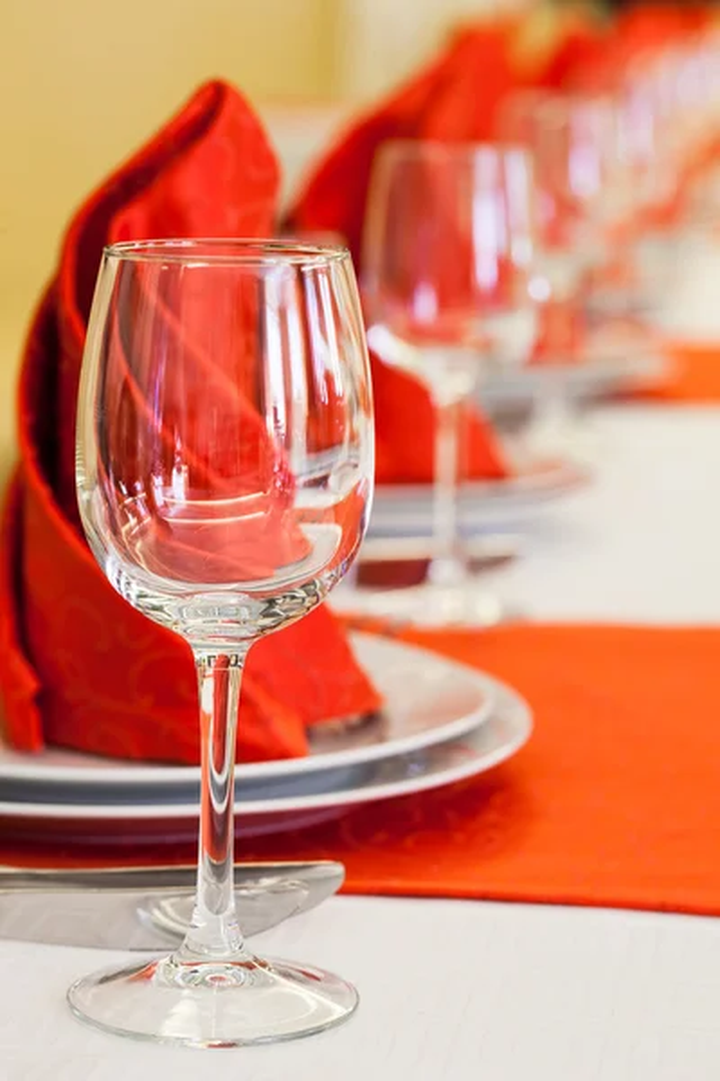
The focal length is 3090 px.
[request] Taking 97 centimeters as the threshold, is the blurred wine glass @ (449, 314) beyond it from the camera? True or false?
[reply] True
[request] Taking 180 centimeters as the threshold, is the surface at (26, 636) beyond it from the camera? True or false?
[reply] False
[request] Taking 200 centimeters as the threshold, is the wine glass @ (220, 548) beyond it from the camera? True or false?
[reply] False
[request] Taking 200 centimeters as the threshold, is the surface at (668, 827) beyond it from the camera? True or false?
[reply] False
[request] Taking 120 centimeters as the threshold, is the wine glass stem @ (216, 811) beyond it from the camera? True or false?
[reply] False
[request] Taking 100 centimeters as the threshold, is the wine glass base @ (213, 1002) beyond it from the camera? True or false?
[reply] False
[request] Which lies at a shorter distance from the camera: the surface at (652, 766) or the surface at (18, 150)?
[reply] The surface at (652, 766)
